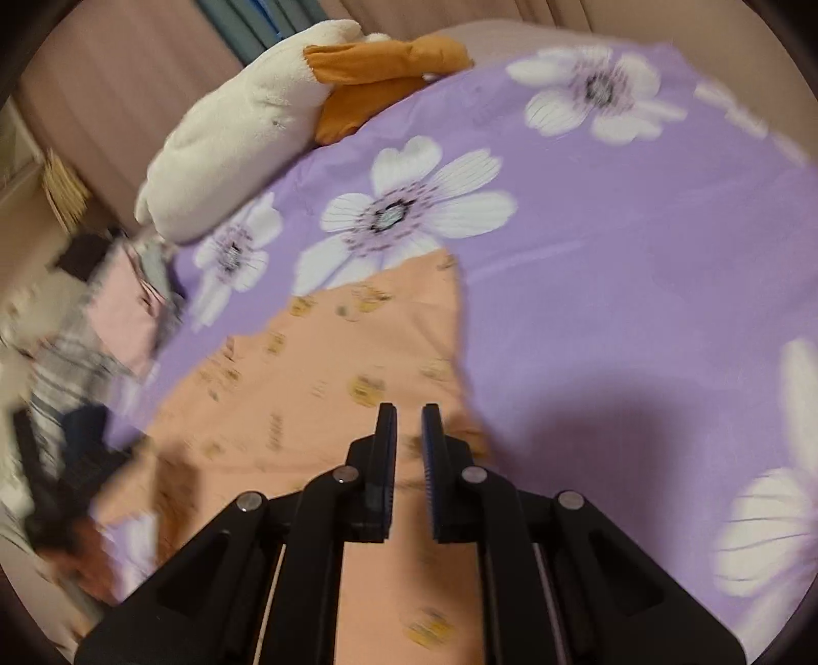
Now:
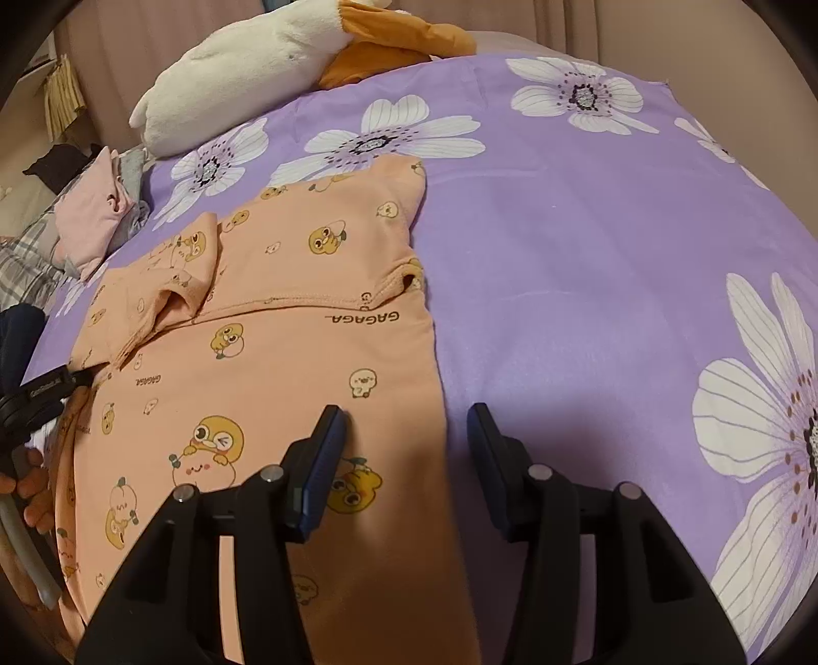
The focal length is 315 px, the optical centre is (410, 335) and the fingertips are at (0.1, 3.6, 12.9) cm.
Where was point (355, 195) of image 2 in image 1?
[386, 335]
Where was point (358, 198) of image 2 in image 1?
[390, 339]
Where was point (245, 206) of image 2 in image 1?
[279, 326]
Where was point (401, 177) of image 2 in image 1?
[430, 295]
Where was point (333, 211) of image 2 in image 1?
[367, 352]
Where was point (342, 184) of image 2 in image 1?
[371, 317]
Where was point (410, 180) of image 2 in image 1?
[441, 297]
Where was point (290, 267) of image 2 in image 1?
[342, 422]
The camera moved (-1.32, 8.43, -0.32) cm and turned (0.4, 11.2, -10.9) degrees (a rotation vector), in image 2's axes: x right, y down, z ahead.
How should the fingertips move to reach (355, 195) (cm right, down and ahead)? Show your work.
Match in image 1: (386, 335)
Lens distortion: too large to triangulate
Depth ≈ 20.1 cm
Right of the camera ≈ -3.9 cm
Down from the camera ≈ -9.7 cm
From the fingertips = (right, down, depth) − fingertips = (-3.9, -9.7, 20.1) − (0.1, 3.6, 12.9) = (-4.0, -13.3, 7.2) cm
If I closed now, would that point be between the fingertips? no
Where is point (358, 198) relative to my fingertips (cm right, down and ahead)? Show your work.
Match in image 1: (390, 339)
Lens distortion: too large to triangulate
Depth ≈ 19.9 cm
Right of the camera ≈ -3.6 cm
Down from the camera ≈ -9.3 cm
From the fingertips = (right, down, depth) − fingertips = (-3.6, -9.3, 19.9) − (0.1, 3.6, 12.9) = (-3.7, -12.9, 7.0) cm
If I closed now, would that point be between the fingertips? no
